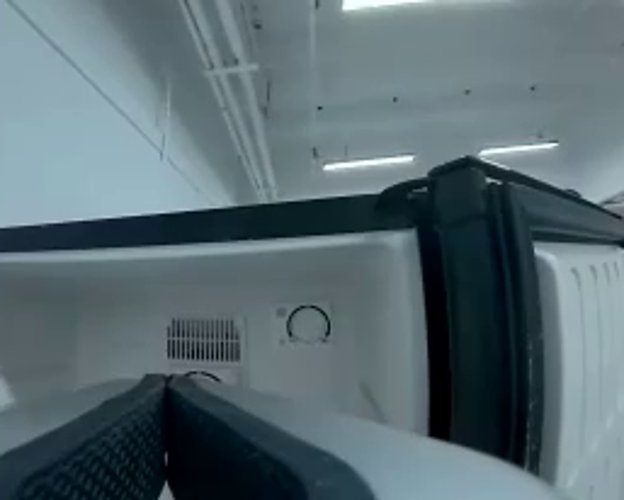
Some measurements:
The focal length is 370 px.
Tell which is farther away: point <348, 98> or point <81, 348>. point <348, 98>
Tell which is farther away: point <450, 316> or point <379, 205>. point <379, 205>
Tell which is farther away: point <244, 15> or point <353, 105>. point <353, 105>
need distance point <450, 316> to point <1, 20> 135.1 centimetres
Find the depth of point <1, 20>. 71.8 centimetres
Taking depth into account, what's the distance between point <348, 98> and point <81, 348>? 463.3 centimetres
